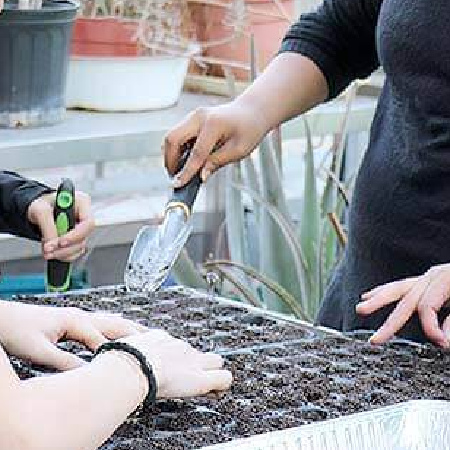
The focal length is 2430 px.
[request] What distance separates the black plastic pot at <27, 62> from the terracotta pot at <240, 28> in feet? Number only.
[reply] 2.1
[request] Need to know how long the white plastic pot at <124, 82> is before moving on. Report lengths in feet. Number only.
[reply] 0.7
